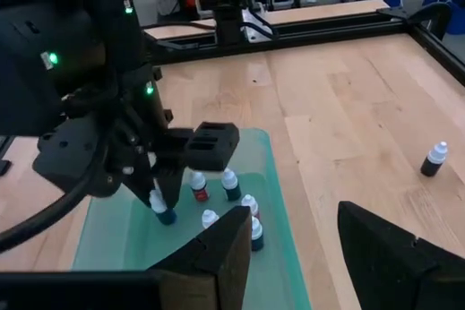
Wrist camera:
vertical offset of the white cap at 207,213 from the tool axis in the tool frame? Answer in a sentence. For the arm to point straight at the white cap at 207,213, its up/down shift in the gripper frame is 3.8 in down.
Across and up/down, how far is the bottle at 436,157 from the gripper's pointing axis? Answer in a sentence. Aligning the claw with the bottle at 436,157 in the tool frame takes 7.3 in right and 2.2 in down.
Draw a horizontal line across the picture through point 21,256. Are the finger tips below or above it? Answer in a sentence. In the picture, the finger tips are above point 21,256.
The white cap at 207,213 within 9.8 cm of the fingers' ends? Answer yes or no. no
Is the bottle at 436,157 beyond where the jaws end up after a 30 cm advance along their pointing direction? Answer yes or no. no
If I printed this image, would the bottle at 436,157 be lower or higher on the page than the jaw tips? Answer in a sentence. The bottle at 436,157 is higher in the image.
